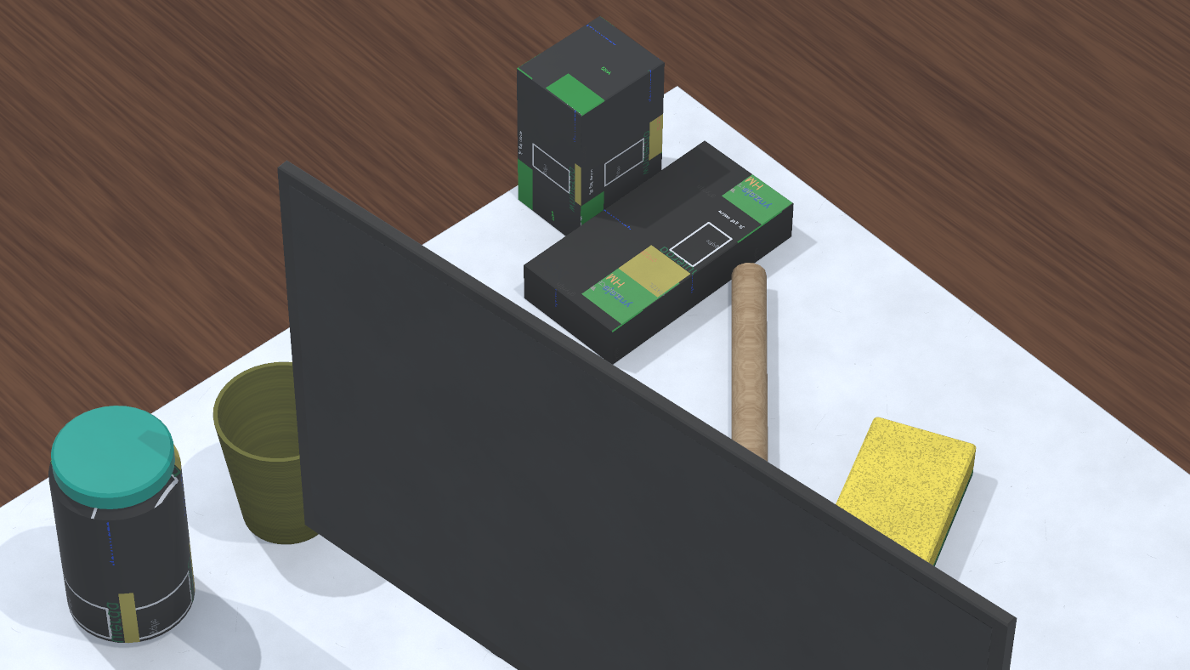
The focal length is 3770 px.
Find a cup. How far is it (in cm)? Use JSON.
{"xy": [263, 451], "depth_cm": 256.0}
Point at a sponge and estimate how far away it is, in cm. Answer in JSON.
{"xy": [909, 485], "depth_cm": 254.3}
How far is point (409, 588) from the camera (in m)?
2.361
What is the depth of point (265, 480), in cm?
248.0
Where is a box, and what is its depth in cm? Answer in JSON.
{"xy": [657, 252], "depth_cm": 268.1}
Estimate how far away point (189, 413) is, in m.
2.622
